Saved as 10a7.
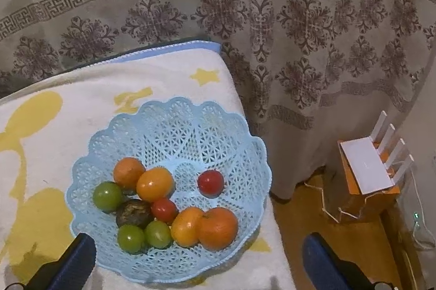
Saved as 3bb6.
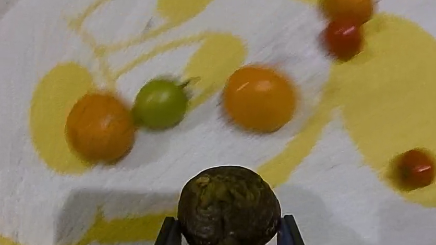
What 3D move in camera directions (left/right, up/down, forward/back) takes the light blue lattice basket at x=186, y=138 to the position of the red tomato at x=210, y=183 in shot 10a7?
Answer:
2.7 cm right, 5.4 cm down, 4.7 cm back.
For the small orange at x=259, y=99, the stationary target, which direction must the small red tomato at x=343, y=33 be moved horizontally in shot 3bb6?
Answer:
Left.
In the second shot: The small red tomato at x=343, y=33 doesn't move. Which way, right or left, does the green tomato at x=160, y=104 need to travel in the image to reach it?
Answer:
Right.
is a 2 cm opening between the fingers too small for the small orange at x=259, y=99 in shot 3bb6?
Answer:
Yes.
